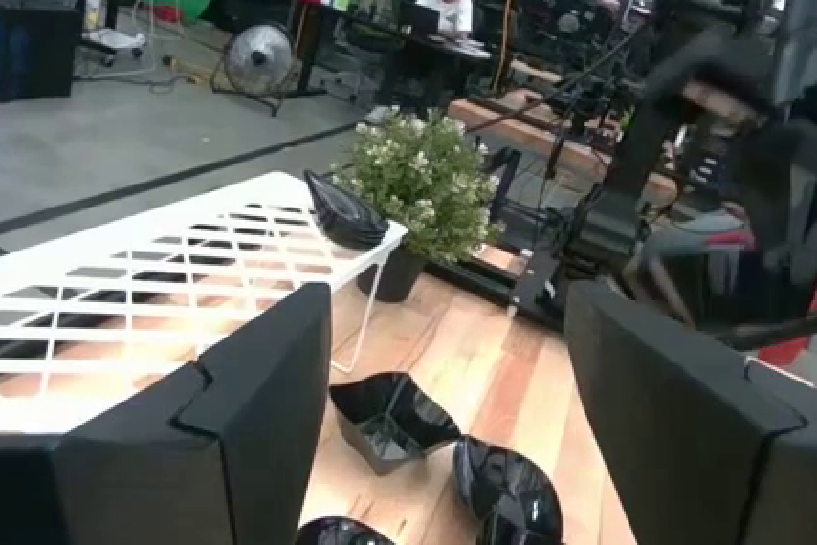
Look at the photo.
Input: Could you tell me the width of the squarish black dish at column 395, row 421? A rough figure will do. Use a full sentence.
Output: The true width of the squarish black dish at column 395, row 421 is 77 mm.
Input: What depth does the camera see the squarish black dish at column 395, row 421 at? A rough figure will do. Use a full sentence.
Output: Relative to the camera, the squarish black dish at column 395, row 421 sits at a depth of 497 mm.
